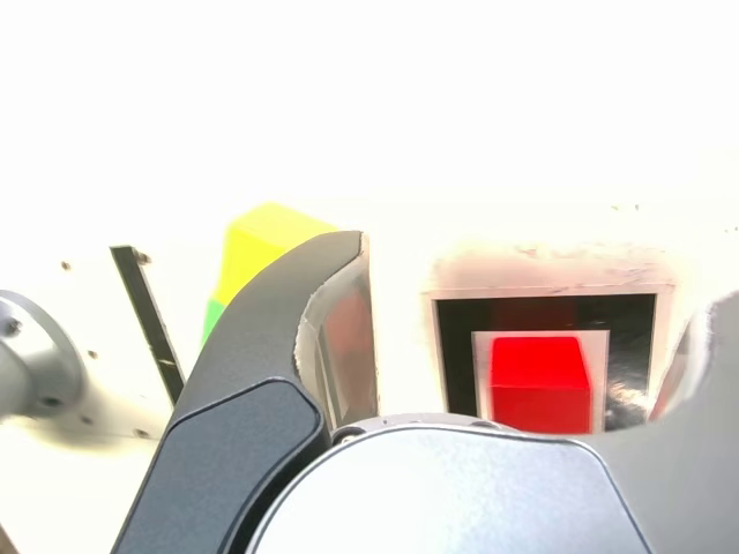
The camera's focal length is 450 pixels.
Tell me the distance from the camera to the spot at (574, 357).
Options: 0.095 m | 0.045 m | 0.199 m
0.199 m
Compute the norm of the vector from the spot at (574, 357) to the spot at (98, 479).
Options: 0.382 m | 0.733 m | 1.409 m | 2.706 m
0.382 m
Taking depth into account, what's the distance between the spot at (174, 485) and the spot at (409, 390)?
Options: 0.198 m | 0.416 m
0.198 m
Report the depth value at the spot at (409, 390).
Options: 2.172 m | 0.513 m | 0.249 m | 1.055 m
0.249 m
